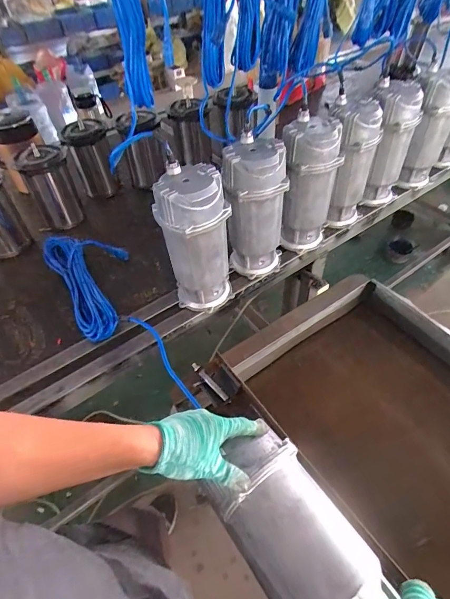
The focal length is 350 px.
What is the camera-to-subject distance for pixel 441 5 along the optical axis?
1309mm

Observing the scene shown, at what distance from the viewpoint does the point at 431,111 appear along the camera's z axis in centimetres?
93.3

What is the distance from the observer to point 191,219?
618mm

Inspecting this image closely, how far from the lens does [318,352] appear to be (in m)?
0.820

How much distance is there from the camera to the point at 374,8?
1.073 meters

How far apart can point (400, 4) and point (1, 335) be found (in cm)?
151.3

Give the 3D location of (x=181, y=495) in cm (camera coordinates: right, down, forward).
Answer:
(-15.5, 69.1, 124.7)

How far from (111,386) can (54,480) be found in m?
0.383

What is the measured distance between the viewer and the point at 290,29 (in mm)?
982

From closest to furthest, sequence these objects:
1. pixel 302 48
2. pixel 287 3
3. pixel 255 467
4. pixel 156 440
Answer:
1. pixel 156 440
2. pixel 255 467
3. pixel 287 3
4. pixel 302 48

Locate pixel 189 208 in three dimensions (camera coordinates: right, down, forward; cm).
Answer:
(-6.2, -15.8, 61.3)

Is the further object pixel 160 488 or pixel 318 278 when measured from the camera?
pixel 160 488

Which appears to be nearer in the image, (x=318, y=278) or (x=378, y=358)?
(x=378, y=358)

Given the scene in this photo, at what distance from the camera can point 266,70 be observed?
1074mm

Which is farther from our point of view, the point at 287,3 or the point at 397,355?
the point at 287,3

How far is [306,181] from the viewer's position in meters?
0.786

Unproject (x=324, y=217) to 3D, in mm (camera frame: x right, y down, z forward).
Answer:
(246, -205, 879)

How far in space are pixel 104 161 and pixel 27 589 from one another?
1.063 metres

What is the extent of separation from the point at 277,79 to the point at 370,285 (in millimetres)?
739

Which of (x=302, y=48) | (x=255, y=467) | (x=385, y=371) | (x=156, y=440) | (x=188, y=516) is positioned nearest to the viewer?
(x=156, y=440)

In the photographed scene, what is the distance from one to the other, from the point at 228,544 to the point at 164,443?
99.4 cm

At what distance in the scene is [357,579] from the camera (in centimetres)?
39.2

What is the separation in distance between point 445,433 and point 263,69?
1075 mm
